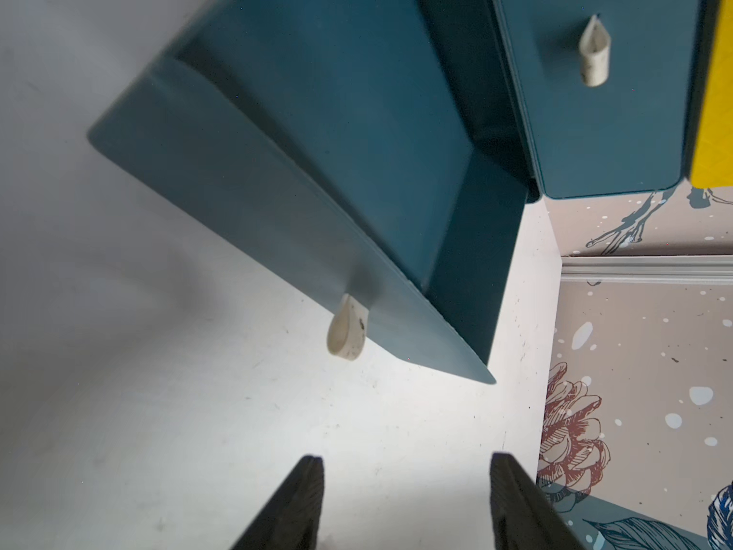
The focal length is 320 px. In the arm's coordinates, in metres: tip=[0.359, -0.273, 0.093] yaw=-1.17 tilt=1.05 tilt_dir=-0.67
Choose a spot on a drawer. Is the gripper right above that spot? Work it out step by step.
Drawer: at (309, 121)
Where the gripper would land: (255, 406)
Offset right in the picture ~ 0.027 m
Offset up in the picture ~ 0.120 m
Picture right, in the arm's axes = (cos(yaw), sin(yaw)) = (cos(-1.17), sin(-1.17)) = (0.390, -0.921)
Picture up, in the arm's axes = (-sin(yaw), cos(yaw)) = (0.921, 0.390)
Move = offset right * picture right + offset up * picture up = 0.027 * (0.390, -0.921) + 0.120 * (0.921, 0.390) = (0.121, 0.022) m
Goal = tip + move = (0.359, -0.273) + (0.121, 0.022) = (0.480, -0.251) m
Distance to move = sqrt(0.121**2 + 0.022**2) = 0.123 m
Lined up (within 0.02 m)? 0.123 >= 0.02, so no
